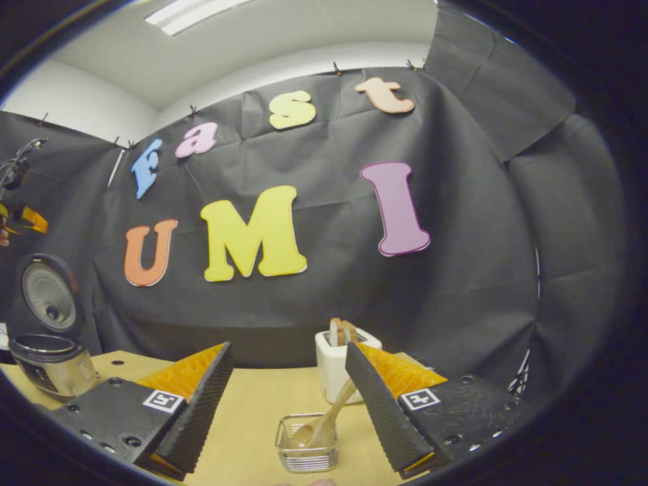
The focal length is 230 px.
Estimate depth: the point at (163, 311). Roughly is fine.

It's 667 millimeters away.

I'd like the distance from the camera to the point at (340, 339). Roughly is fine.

It's about 480 millimeters away.

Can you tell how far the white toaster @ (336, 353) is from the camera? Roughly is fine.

Close to 410 millimeters.

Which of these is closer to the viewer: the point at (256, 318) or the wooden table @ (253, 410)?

The wooden table @ (253, 410) is in front.

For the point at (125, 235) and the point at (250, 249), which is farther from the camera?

The point at (125, 235), I'd say.

